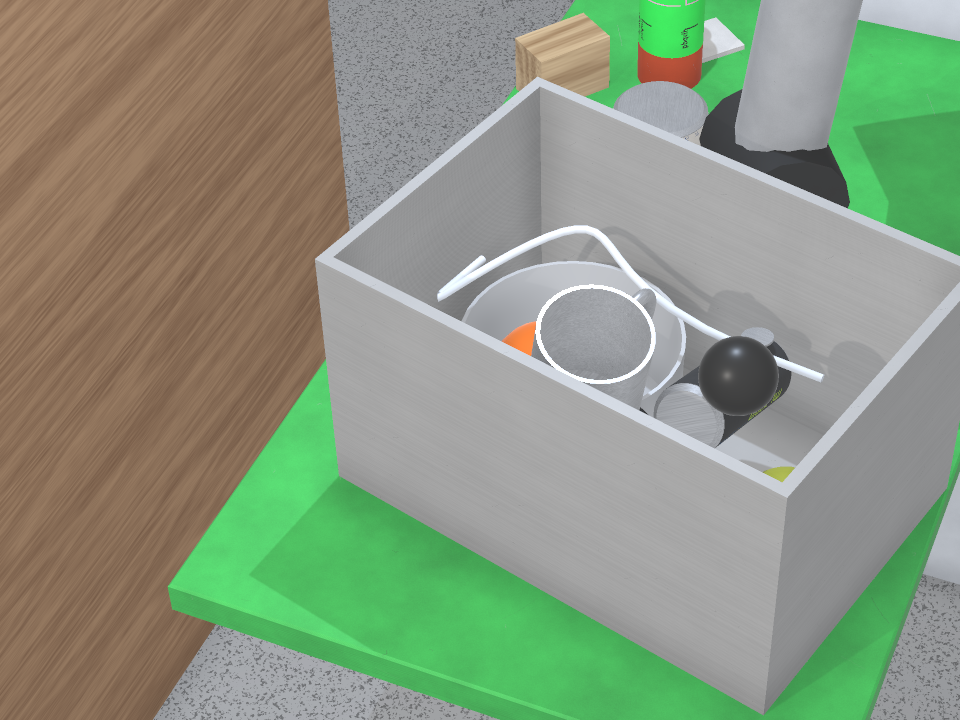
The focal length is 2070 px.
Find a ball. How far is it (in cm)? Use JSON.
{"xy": [738, 376], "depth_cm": 137.1}
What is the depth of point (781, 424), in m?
1.61
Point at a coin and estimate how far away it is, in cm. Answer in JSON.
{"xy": [760, 335], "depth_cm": 150.6}
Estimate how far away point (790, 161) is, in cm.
158.7
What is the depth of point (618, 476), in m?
1.36
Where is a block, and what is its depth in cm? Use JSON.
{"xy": [565, 56], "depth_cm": 188.0}
